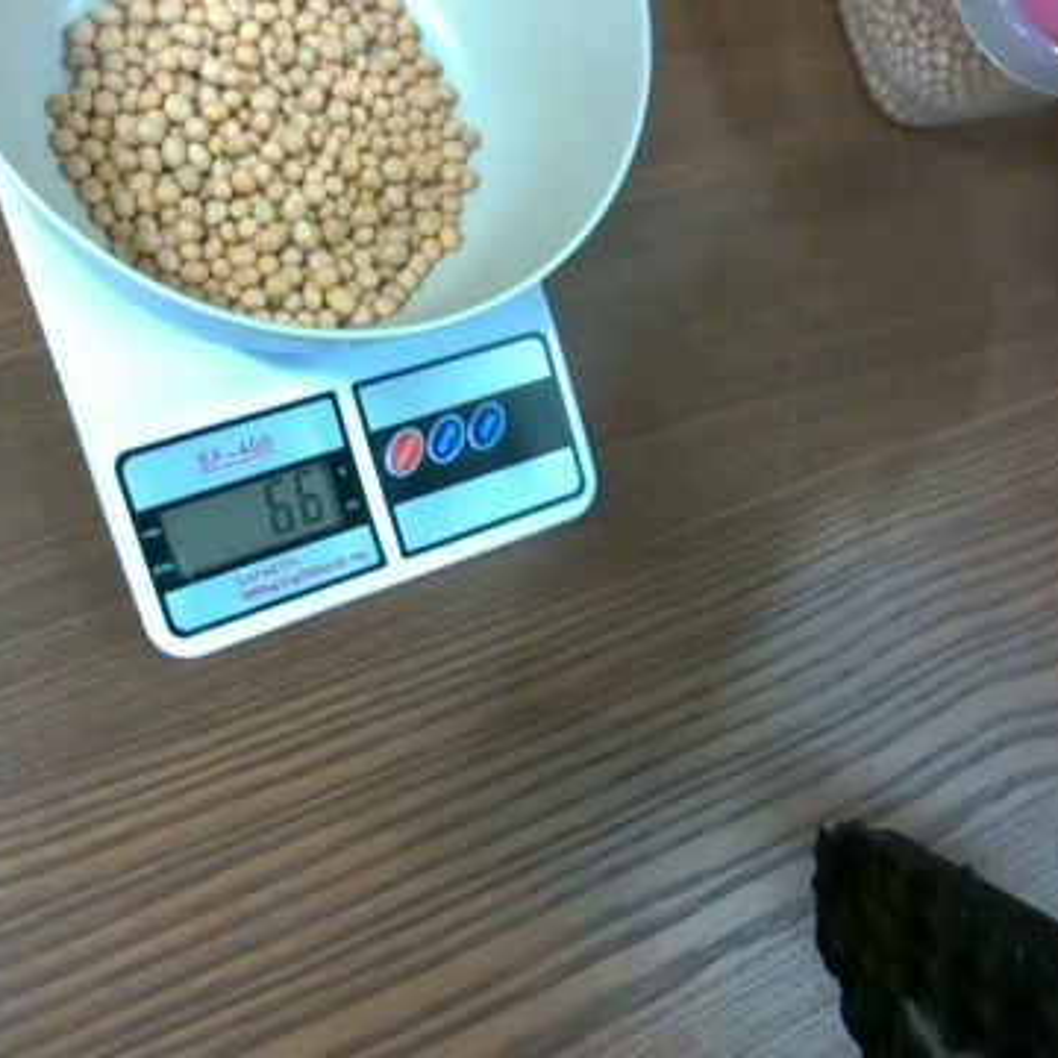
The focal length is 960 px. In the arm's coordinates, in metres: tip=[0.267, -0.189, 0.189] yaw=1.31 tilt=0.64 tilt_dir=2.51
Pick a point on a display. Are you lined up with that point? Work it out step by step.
Display: at (263, 515)
Spot straight below the gripper: (219, 725)
Error right in the picture ≈ 0.009 m
Error up in the picture ≈ 0.062 m
Picture right, in the arm's axes = (cos(yaw), sin(yaw)) = (cos(1.31), sin(1.31)) = (0.258, 0.966)
Picture up, in the arm's axes = (-sin(yaw), cos(yaw)) = (-0.966, 0.258)
Move = error right · picture right + error up · picture up = 0.009 · (0.258, 0.966) + 0.062 · (-0.966, 0.258) = (-0.058, 0.025) m
Target = tip + move = (0.267, -0.189) + (-0.058, 0.025) = (0.209, -0.164) m
Distance to move = √((-0.058)² + 0.025²) = 0.063 m
Lined up (within 0.02 m)? 0.063 ≥ 0.02, so no
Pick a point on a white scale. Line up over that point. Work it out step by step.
White scale: at (310, 474)
Spot straight below the gripper: (219, 725)
Error right in the picture ≈ 0.022 m
Error up in the picture ≈ 0.075 m
Picture right, in the arm's axes = (cos(yaw), sin(yaw)) = (cos(1.31), sin(1.31)) = (0.258, 0.966)
Picture up, in the arm's axes = (-sin(yaw), cos(yaw)) = (-0.966, 0.258)
Move = error right · picture right + error up · picture up = 0.022 · (0.258, 0.966) + 0.075 · (-0.966, 0.258) = (-0.067, 0.041) m
Target = tip + move = (0.267, -0.189) + (-0.067, 0.041) = (0.200, -0.148) m
Distance to move = √((-0.067)² + 0.041²) = 0.079 m
Already lined up (within 0.02 m)? 0.079 ≥ 0.02, so no
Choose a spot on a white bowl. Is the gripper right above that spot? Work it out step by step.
White bowl: at (545, 57)
Spot straight below the gripper: (219, 725)
Error right in the picture ≈ 0.078 m
Error up in the picture ≈ 0.189 m
Picture right, in the arm's axes = (cos(yaw), sin(yaw)) = (cos(1.31), sin(1.31)) = (0.258, 0.966)
Picture up, in the arm's axes = (-sin(yaw), cos(yaw)) = (-0.966, 0.258)
Move = error right · picture right + error up · picture up = 0.078 · (0.258, 0.966) + 0.189 · (-0.966, 0.258) = (-0.162, 0.124) m
Target = tip + move = (0.267, -0.189) + (-0.162, 0.124) = (0.105, -0.065) m
Distance to move = √((-0.162)² + 0.124²) = 0.204 m
Lined up (within 0.02 m)? 0.204 ≥ 0.02, so no
